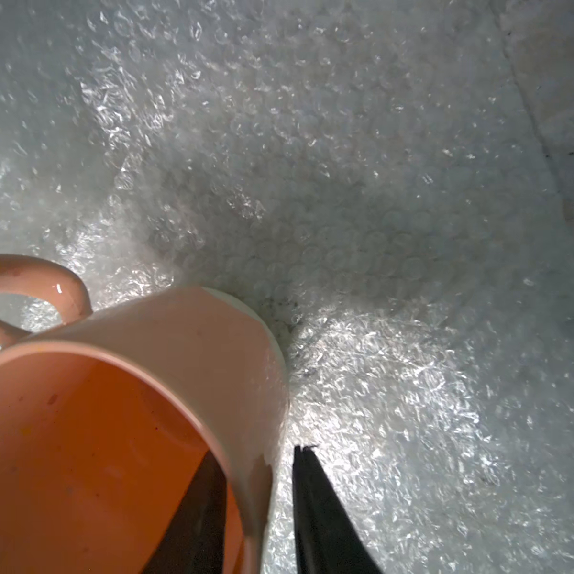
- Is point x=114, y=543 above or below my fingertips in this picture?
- below
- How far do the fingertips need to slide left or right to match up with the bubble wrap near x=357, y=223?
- 0.047 metres right
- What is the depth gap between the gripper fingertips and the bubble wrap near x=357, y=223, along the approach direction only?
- 0.082 metres
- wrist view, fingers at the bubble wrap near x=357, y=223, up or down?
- up
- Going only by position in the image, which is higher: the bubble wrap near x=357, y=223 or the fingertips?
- the bubble wrap near x=357, y=223
